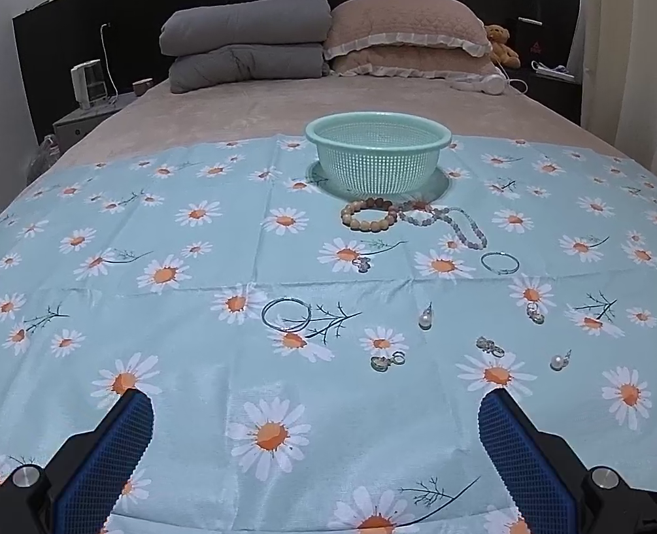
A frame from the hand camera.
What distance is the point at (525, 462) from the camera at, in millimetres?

80 millimetres.

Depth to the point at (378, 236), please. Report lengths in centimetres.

The point at (378, 236) sits about 47.0 centimetres away.

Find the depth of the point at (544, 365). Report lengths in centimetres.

Maybe 30.5 centimetres.

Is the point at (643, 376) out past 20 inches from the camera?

No.

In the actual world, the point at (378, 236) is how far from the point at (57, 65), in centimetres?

About 215.5 centimetres, straight-line.

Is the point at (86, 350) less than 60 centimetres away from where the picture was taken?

Yes.

